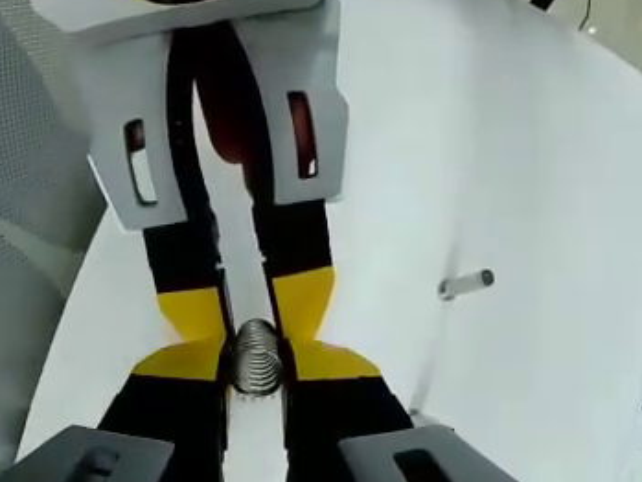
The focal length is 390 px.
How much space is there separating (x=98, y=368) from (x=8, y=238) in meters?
0.150

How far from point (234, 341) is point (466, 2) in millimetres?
464

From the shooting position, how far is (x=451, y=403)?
0.274 metres

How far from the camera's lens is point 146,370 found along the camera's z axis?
0.088 meters

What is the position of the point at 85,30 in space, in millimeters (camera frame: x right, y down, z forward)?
(-56, -49, 71)

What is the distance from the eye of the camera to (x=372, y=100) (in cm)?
32.5

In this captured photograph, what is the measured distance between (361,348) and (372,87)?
0.220 m

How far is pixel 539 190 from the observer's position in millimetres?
335

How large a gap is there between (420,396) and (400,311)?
68mm

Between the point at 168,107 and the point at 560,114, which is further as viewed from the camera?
the point at 560,114

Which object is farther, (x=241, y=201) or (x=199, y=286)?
(x=241, y=201)

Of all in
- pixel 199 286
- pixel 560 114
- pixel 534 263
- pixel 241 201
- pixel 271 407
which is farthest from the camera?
pixel 560 114

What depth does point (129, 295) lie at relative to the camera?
251 mm

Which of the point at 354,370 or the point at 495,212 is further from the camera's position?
the point at 495,212

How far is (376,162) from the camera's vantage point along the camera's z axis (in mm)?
310

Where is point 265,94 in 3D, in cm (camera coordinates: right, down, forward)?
(-1.6, -4.3, 10.7)

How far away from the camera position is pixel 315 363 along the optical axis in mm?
100

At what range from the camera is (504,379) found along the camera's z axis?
28.5 centimetres

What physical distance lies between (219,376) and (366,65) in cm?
31.7

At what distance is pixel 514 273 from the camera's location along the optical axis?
1.014 feet

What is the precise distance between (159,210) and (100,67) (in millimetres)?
47

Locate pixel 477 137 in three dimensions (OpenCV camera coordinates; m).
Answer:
(0.149, -0.090, 0.336)

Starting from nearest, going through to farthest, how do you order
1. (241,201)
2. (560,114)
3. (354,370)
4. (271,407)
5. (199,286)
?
1. (354,370)
2. (199,286)
3. (271,407)
4. (241,201)
5. (560,114)
